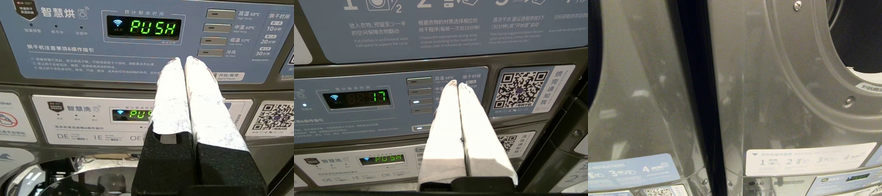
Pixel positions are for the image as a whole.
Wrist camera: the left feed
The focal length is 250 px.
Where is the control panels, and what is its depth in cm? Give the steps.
Location: (142, 36)
Opposite edges: (5, 32), (280, 48)
Apparent span = √((280 - 5)² + (48 - 32)²) = 275 px
Actual span ≈ 28.2 cm
Depth = focal length · actual span / apparent span = 250 · 28.2 / 275 = 25.6 cm
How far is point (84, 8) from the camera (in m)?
0.222
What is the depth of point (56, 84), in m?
0.287
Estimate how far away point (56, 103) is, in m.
0.310
